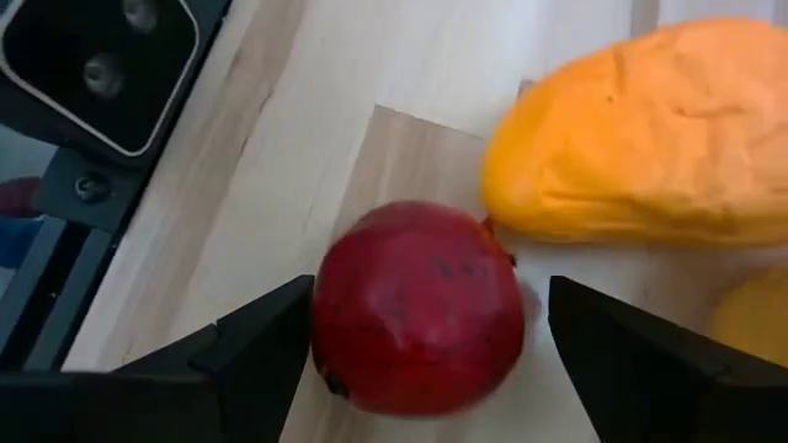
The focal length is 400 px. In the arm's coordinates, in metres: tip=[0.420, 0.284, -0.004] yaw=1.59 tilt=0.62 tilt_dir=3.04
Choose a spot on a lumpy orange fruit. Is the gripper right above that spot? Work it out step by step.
Lumpy orange fruit: at (640, 135)
Going straight down, the gripper lands at: (433, 291)
Gap right in the image ≈ 0.038 m
Gap up in the image ≈ 0.029 m
Image right, in the arm's axes = (cos(yaw), sin(yaw)) = (cos(1.59), sin(1.59)) = (-0.019, 1.000)
Image up, in the arm's axes = (-sin(yaw), cos(yaw)) = (-1.000, -0.019)
Move = gap right × image right + gap up × image up = 0.038 × (-0.019, 1.000) + 0.029 × (-1.000, -0.019) = (-0.030, 0.037) m
Goal = tip + move = (0.420, 0.284) + (-0.030, 0.037) = (0.390, 0.321) m
Length of the move = √((-0.030)² + 0.037²) = 0.048 m
Lined up (within 0.02 m)? 0.048 ≥ 0.02, so no
